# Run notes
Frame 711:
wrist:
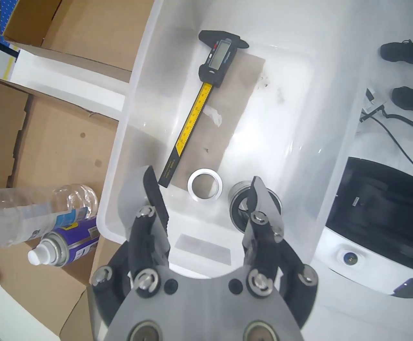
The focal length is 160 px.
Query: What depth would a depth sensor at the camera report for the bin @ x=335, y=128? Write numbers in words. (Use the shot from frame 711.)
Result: Five inches
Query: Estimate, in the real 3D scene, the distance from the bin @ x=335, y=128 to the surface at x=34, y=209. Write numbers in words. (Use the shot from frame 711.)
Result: Thirteen inches
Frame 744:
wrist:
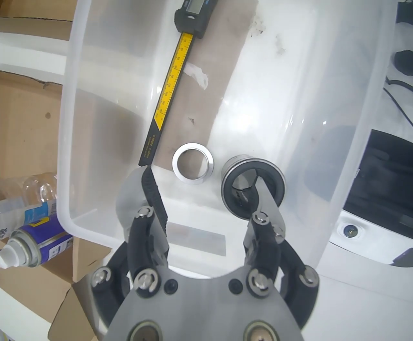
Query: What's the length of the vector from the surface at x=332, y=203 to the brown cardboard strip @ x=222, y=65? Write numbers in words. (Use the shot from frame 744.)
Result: Seven inches
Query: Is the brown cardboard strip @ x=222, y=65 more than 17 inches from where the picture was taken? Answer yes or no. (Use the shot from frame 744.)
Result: No
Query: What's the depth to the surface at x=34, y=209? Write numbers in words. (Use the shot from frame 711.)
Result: Six inches
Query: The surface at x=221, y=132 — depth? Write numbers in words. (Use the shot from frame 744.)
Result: Seven inches
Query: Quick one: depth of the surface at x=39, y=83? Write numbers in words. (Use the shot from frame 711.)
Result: Eleven inches
